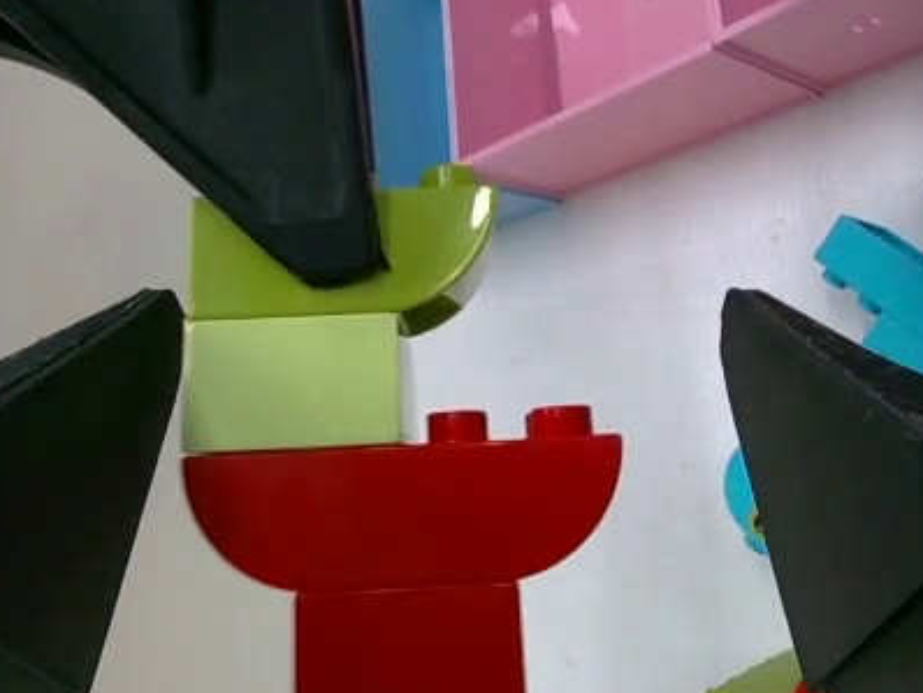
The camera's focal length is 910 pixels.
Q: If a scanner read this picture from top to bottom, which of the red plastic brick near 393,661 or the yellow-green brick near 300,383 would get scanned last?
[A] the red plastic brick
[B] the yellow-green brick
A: A
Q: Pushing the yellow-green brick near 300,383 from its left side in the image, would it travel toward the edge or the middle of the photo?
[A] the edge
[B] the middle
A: B
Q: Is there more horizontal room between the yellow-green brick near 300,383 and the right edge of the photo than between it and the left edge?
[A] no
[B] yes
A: B
